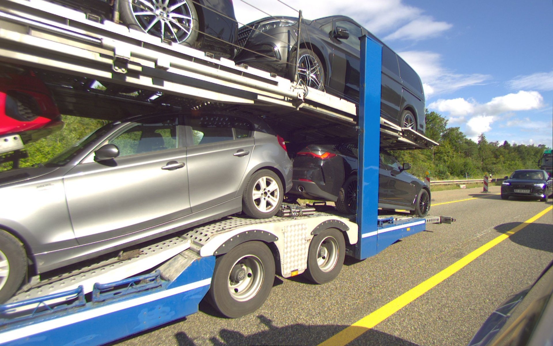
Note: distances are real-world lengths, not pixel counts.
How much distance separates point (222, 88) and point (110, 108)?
2238 mm

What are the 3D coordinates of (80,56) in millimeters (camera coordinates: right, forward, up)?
(-1442, 2147, 813)

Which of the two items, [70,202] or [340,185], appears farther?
[340,185]

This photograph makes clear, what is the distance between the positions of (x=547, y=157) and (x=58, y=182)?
40.4m

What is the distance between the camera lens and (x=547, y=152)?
2927 centimetres

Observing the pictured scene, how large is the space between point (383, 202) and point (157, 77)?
3653 millimetres

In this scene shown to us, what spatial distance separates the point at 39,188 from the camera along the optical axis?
86.0 inches

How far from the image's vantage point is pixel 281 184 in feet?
12.3

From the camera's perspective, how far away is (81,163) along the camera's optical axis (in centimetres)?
247

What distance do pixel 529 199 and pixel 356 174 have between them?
53.1 feet

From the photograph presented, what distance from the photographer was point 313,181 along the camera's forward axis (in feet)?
14.7

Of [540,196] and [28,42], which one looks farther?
[540,196]

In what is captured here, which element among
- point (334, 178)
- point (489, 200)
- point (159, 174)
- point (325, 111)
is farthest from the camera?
point (489, 200)

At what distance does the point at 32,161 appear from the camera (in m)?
3.75

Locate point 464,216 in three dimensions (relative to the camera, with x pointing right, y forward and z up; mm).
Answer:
(6222, 9269, -1470)

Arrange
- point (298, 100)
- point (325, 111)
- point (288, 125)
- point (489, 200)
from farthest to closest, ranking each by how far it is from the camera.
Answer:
1. point (489, 200)
2. point (288, 125)
3. point (325, 111)
4. point (298, 100)

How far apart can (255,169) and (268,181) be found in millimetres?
270

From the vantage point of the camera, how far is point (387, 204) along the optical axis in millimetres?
5544

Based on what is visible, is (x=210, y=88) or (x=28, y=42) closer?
(x=28, y=42)

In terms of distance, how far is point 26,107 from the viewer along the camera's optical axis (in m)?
2.18

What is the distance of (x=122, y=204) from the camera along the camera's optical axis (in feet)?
8.30

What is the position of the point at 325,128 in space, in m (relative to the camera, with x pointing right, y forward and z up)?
(1.16, 6.22, 0.86)

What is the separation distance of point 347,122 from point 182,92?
267 cm
